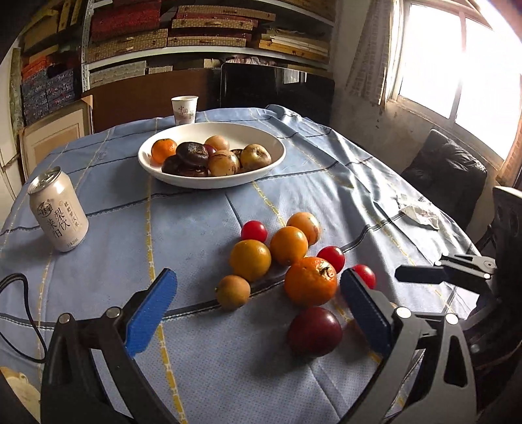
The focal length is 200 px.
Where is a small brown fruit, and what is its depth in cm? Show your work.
Position in the image: (232, 292)
Opposite edges: (223, 277), (241, 306)
Size in pixels = sqrt((241 - 223)^2 + (306 - 277)^2) = 34 px
True size ≈ 2.7 cm
Distance from the camera = focal length * true size / size in pixels = 200 * 2.7 / 34 = 15.9 cm
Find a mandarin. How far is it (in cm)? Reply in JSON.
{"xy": [310, 280], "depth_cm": 14.8}
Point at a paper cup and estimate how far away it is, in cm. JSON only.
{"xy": [184, 110], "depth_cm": 43.6}
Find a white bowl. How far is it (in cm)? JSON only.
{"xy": [208, 183], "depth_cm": 23.9}
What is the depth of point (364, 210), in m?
0.28
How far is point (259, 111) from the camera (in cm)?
64.1
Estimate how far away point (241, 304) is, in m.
0.15
